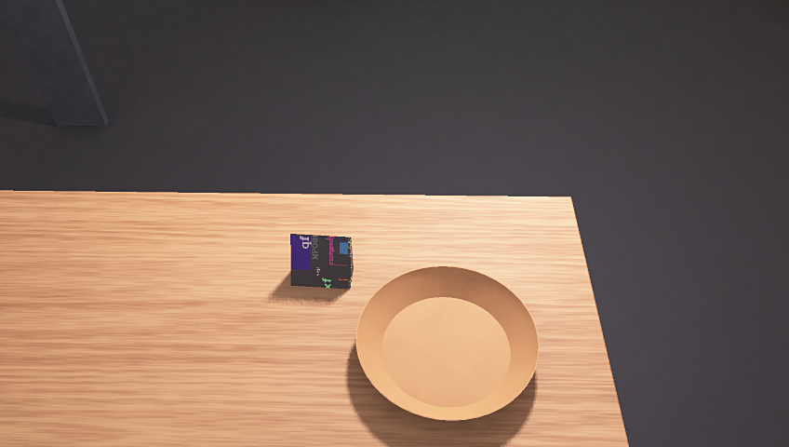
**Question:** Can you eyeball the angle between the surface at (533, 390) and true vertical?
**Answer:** About 90 deg.

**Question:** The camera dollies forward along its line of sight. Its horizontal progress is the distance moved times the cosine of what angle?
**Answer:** About 47 deg.

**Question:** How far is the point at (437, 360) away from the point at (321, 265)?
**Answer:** About 0.23 m.

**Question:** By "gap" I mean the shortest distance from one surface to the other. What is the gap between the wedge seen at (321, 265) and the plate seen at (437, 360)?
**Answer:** About 0.06 m.

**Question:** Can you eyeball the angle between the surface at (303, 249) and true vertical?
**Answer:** About 29 deg.

